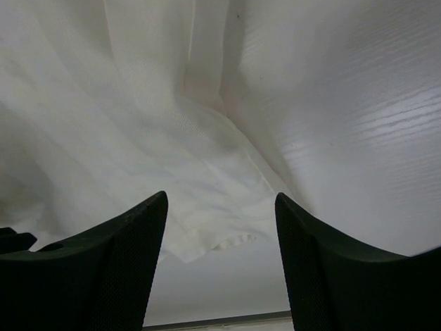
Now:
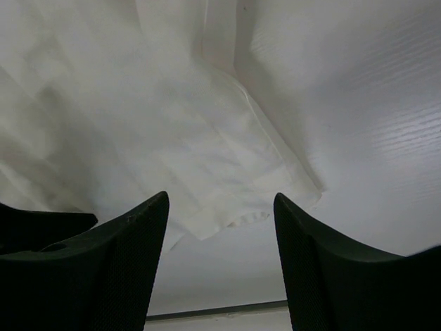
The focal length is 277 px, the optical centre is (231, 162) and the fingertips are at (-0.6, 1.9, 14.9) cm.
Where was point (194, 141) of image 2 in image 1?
[178, 169]
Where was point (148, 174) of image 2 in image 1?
[127, 197]
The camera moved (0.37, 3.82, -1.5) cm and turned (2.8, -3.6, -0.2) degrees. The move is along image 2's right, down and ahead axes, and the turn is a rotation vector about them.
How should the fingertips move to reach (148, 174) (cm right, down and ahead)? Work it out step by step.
In image 1: (127, 197)
Lens distortion: small
Without the rotation = (127, 197) rotated by (-2.8, 3.6, 0.2) degrees = (146, 210)
Disparity in y = 210 - 174 = 36 px
Pixels from centre = 210 - 162 = 48 px
Depth = (focal length · move down - pixels from centre · move ahead) / disparity = (277 · 3.82 - 48 · (-1.5)) / 36 = (1058.14 - (-72)) / 36 = 1130.14 / 36 = 31.4 cm
Right of the camera = (x - centre x) · depth / focal length = (148 - 231) · 31.4 / 277 = -9.4 cm
Down from the camera = (y - centre y) · depth / focal length = (174 - 162) · 31.4 / 277 = 1.4 cm
Offset = (right, down, depth) - fingertips = (-9.4, 1.4, 31.4) - (-0.6, 1.9, 14.9) = (-8.8, -0.5, 16.5) cm
Between the fingers? no
